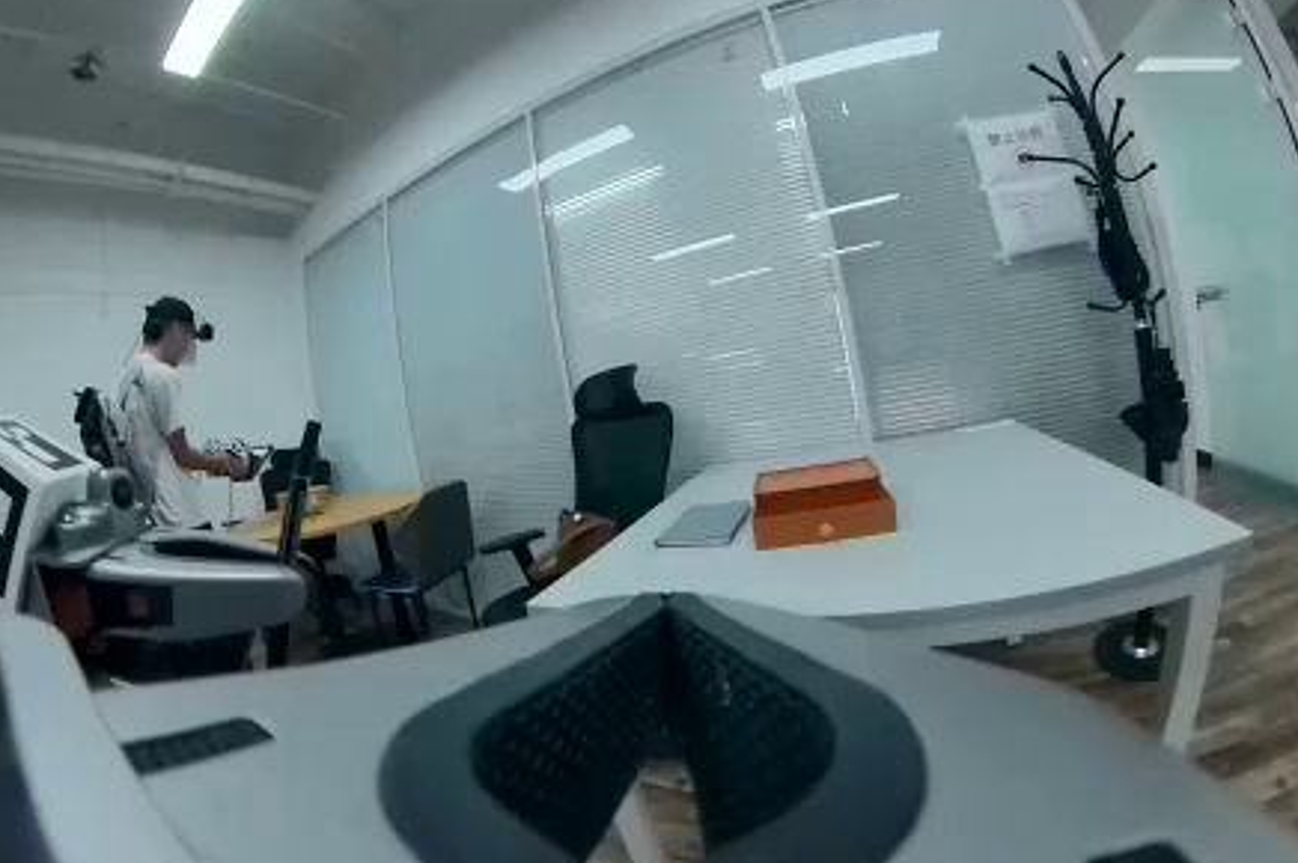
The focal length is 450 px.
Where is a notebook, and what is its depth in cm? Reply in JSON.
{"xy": [713, 522], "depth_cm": 89.7}
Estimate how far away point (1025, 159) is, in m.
1.141
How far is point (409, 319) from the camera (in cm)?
222.0
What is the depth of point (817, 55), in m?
1.394
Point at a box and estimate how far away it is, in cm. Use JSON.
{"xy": [793, 522], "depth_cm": 70.8}
